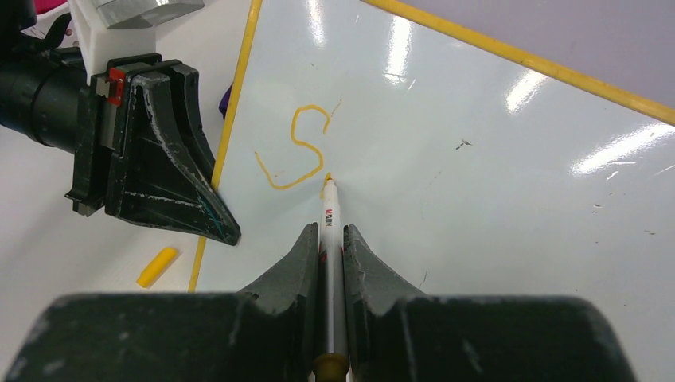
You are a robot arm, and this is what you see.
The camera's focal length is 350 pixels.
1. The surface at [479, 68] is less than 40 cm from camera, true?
Yep
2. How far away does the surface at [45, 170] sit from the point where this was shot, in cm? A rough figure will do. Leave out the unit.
35
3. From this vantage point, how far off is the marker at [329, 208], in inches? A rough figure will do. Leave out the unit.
7
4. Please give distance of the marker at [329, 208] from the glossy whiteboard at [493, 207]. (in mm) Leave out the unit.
83
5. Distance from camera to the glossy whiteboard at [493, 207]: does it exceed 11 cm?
Yep
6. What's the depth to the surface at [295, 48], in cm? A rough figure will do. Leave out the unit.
18
